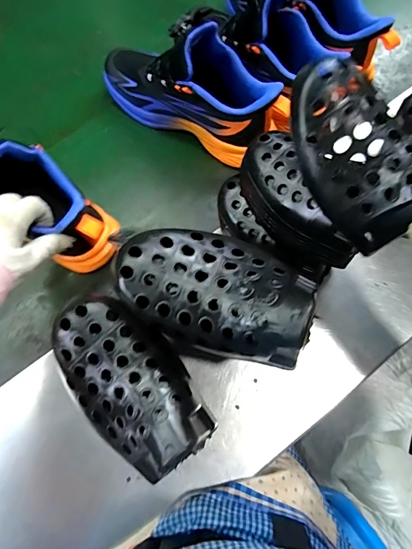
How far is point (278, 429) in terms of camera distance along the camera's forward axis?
0.409m

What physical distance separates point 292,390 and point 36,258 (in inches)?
11.59

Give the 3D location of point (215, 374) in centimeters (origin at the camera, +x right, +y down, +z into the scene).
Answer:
(1.0, 10.8, 42.3)

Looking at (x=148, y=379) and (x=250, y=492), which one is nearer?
(x=148, y=379)

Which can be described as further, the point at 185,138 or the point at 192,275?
the point at 185,138

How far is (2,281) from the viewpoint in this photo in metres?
0.323

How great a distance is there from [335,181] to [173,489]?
329mm

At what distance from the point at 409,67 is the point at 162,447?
0.621 m

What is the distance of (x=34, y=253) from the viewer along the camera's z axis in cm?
36.1

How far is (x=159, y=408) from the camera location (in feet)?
0.863

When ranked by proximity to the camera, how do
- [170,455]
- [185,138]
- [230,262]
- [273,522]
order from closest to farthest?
[170,455]
[230,262]
[273,522]
[185,138]

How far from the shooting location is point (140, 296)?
26.5 cm

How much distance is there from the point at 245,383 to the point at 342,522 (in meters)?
0.265

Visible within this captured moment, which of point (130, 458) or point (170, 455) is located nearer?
point (170, 455)

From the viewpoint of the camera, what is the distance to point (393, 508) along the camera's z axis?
56.3 cm

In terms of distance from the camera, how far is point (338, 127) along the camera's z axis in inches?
10.62

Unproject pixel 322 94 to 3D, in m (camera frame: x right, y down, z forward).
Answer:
(0.081, -0.125, 0.270)

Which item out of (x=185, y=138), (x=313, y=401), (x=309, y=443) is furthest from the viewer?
(x=309, y=443)

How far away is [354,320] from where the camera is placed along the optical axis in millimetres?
448

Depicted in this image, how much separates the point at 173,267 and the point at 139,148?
329 millimetres

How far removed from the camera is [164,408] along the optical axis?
263 millimetres

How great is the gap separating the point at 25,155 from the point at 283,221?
26.5 cm

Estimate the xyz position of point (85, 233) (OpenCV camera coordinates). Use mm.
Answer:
(-119, -41, 385)
